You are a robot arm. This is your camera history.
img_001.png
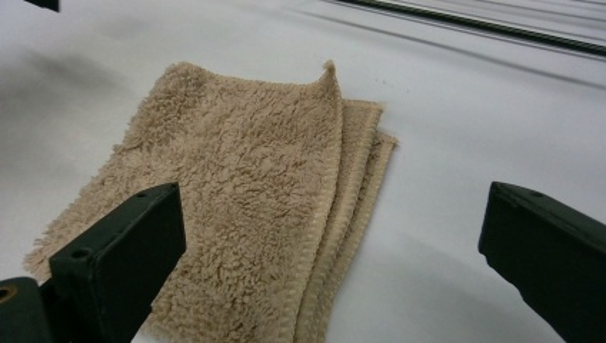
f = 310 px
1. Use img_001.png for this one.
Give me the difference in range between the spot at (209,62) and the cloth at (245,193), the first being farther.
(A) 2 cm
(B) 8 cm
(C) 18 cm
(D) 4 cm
B
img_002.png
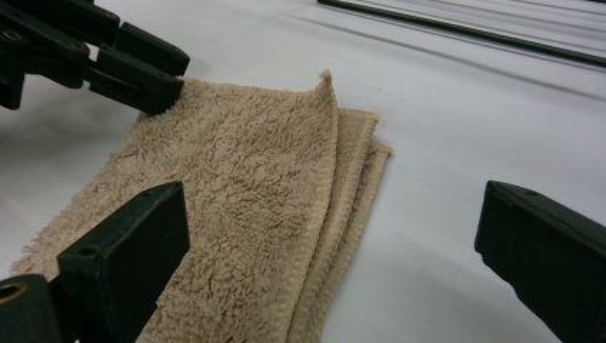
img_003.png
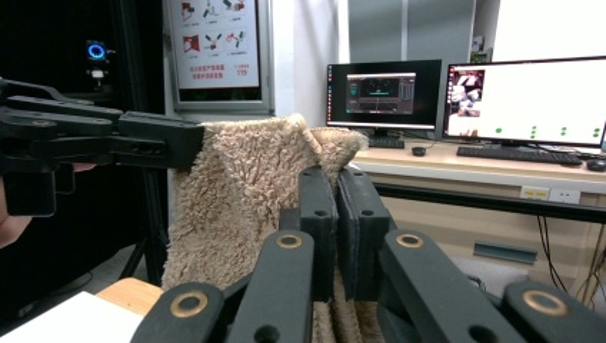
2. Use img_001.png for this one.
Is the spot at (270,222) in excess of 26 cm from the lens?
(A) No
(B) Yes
A
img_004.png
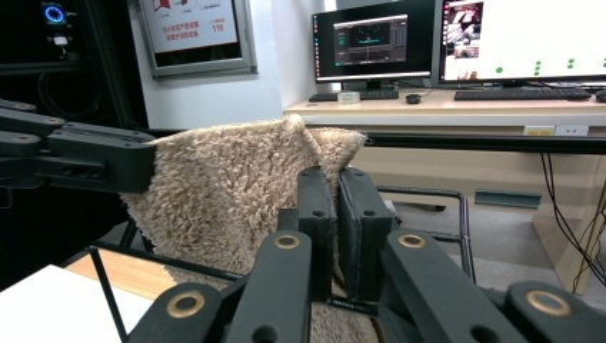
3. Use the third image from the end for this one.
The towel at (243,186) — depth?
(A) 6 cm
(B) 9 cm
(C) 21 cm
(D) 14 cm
D
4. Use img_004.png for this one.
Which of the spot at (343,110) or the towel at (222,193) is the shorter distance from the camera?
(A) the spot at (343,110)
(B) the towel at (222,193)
B
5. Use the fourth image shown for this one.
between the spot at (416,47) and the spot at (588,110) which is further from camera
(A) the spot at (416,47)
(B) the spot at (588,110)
A
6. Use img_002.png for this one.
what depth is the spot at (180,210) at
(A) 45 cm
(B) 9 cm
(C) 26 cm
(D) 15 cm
B
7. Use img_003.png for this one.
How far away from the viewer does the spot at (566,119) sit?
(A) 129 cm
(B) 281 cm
A
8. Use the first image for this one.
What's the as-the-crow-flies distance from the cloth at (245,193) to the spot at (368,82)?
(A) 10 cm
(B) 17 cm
A
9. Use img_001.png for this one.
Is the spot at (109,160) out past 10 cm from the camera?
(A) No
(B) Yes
B
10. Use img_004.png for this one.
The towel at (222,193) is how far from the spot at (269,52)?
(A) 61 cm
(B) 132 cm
B
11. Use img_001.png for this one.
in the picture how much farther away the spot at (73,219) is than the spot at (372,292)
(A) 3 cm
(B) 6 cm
A
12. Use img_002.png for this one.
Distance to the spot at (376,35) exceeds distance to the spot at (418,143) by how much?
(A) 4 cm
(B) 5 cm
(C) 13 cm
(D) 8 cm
B
